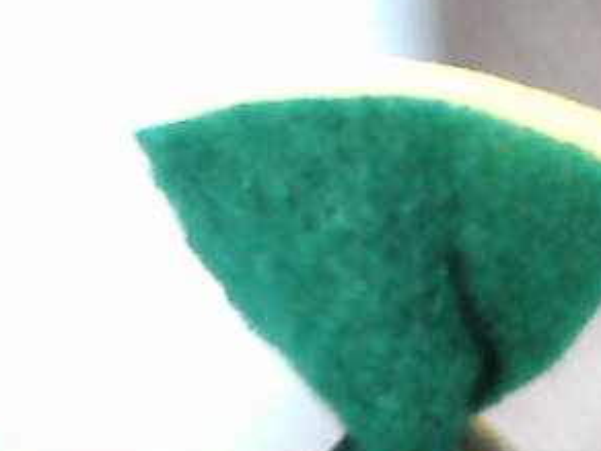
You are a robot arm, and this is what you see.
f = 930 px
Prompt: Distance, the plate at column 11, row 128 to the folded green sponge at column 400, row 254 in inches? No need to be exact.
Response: 8

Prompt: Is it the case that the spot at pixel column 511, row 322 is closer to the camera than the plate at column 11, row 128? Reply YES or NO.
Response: YES

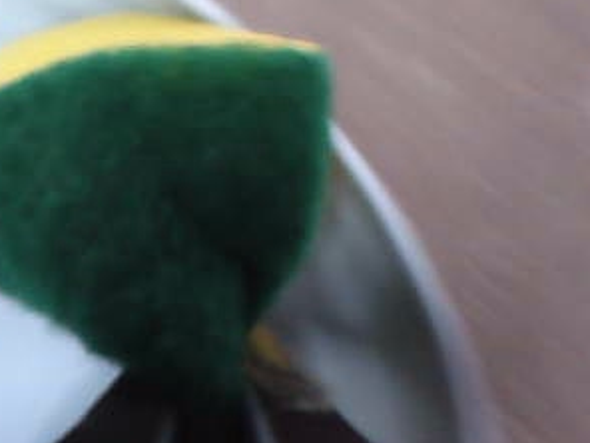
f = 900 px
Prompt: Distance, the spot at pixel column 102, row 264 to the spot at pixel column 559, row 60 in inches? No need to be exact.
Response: 12

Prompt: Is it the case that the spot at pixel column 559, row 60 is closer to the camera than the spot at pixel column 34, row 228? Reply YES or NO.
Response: NO

